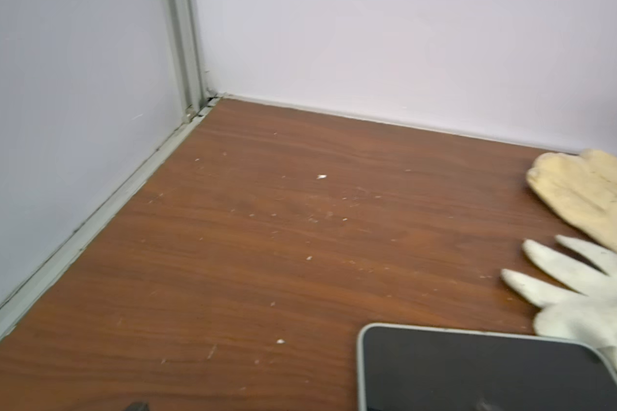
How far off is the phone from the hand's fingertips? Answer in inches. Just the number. 5.1
